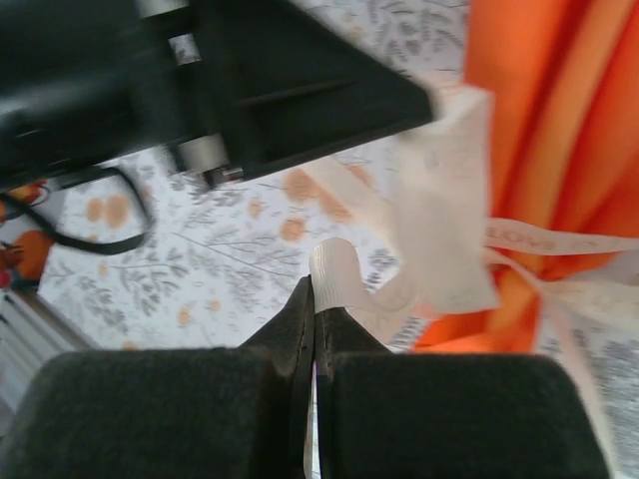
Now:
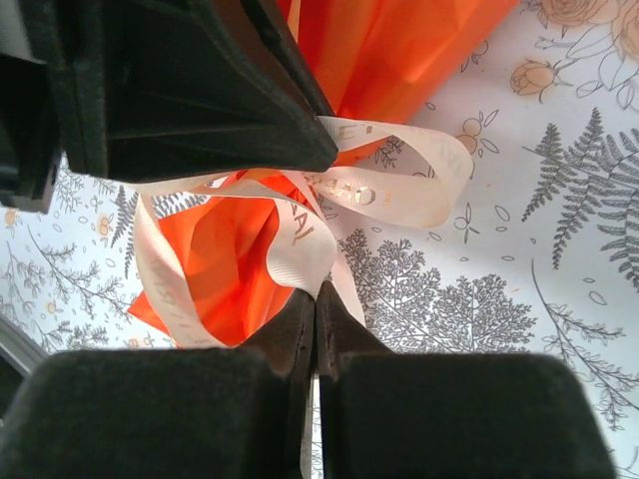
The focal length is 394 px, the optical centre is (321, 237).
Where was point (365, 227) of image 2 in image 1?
[585, 327]
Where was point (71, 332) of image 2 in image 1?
hidden
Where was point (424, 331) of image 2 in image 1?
out of view
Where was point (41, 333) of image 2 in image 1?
hidden
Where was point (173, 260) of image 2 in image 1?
hidden
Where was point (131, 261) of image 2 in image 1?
hidden
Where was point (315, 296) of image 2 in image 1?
on the gripper
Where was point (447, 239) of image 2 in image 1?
out of view
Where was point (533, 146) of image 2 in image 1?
out of view
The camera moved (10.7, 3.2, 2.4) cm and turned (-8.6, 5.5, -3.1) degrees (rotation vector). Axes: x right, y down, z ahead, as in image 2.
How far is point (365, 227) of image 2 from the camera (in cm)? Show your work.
Same point in image 1: (585, 327)
Lens distortion: small
With the camera's turn undone = (585, 327) rotated by (8.6, -5.5, 3.1) degrees = (525, 275)
Disparity in x = 525 - 365 = 160 px
Pixels from centre = 525 - 321 = 204 px
Depth = (focal length * move right - pixels from centre * move ahead) / disparity = (394 * 10.7 - 204 * 2.4) / 160 = (4215.8 - 489.6) / 160 = 3726.2 / 160 = 23.3 cm
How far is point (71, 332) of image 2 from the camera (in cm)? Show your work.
Same point in image 1: hidden, so can't triangulate
Depth by eye: about 32.7 cm
